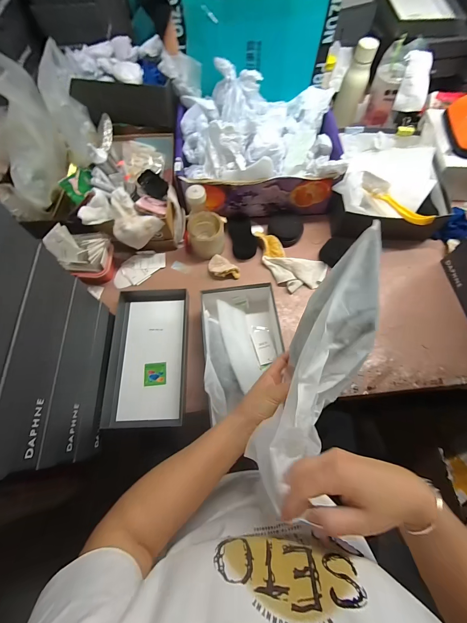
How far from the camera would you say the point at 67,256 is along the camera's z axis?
62.7 cm

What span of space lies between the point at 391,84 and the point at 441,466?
1065 millimetres

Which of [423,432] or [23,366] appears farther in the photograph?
[423,432]

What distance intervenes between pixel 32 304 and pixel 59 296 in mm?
66

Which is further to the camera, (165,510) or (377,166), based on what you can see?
(377,166)

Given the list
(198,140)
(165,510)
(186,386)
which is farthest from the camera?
(198,140)

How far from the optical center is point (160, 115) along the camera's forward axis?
72.6 cm

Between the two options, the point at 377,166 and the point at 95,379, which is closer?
the point at 95,379

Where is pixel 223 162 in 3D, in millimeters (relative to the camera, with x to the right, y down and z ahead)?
(-24, -353, 625)

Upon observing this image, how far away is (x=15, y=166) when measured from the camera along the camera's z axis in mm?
582

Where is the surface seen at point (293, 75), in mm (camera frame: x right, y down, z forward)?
(148, -583, 651)

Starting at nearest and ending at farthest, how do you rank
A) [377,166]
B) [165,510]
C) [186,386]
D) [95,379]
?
1. [165,510]
2. [95,379]
3. [186,386]
4. [377,166]

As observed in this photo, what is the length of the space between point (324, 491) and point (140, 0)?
9.417 feet

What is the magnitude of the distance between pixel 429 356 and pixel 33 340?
75.5cm

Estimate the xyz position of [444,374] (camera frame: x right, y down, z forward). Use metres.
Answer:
(0.464, 0.137, 0.579)

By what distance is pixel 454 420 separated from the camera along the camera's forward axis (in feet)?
2.78

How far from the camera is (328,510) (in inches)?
10.15

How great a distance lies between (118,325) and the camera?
2.013 ft

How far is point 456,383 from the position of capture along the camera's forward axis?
22.54 inches

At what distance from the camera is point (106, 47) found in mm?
681

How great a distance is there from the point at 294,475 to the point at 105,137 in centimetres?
86.3

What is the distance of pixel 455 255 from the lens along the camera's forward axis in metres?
0.64

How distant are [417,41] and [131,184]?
2.529 feet
